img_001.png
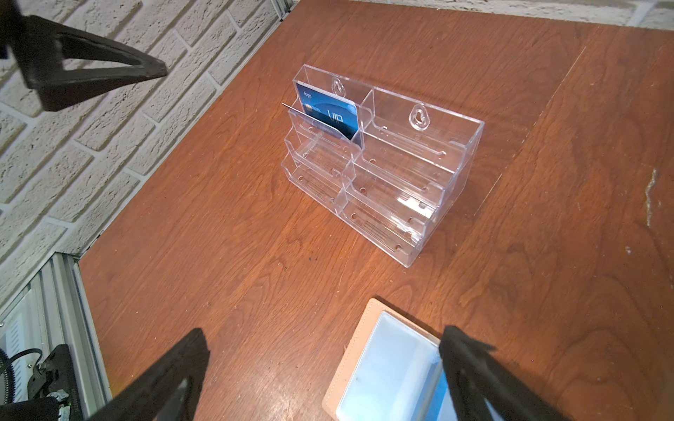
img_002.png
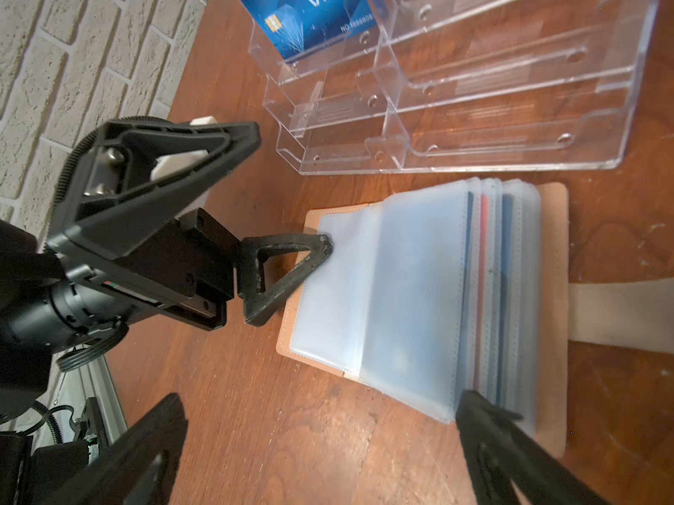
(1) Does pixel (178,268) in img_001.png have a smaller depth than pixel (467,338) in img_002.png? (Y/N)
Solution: N.
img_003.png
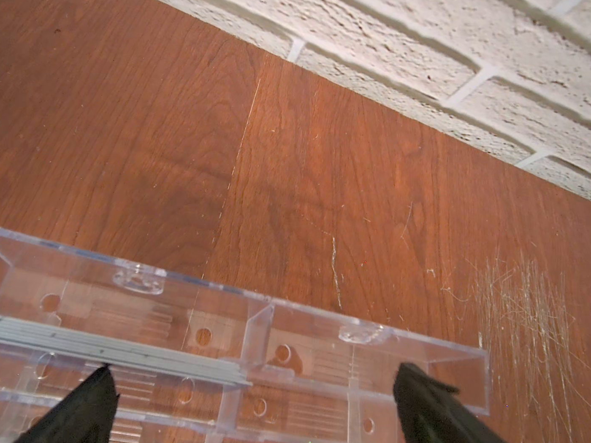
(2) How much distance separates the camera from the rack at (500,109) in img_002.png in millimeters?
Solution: Approximately 150 mm.
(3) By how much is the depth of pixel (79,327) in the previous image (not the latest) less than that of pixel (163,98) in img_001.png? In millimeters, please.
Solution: 343 mm.
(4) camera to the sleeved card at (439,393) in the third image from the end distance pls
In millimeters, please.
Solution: Approximately 183 mm.
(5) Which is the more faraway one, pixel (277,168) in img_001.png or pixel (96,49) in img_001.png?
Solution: Pixel (277,168) in img_001.png.
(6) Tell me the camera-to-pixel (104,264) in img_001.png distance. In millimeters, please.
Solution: Approximately 425 mm.
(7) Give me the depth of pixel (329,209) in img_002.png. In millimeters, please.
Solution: Approximately 210 mm.
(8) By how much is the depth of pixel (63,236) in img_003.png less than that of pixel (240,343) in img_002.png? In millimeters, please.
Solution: 88 mm.
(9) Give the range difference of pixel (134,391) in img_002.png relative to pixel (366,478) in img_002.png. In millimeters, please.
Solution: Approximately 208 mm.
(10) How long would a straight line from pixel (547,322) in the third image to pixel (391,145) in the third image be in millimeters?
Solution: Approximately 222 mm.
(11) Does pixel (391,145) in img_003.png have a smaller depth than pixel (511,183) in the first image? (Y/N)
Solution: N.
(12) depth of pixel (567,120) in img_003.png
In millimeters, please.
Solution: Approximately 315 mm.
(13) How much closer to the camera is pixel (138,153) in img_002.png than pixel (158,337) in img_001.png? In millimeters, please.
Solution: 182 mm.
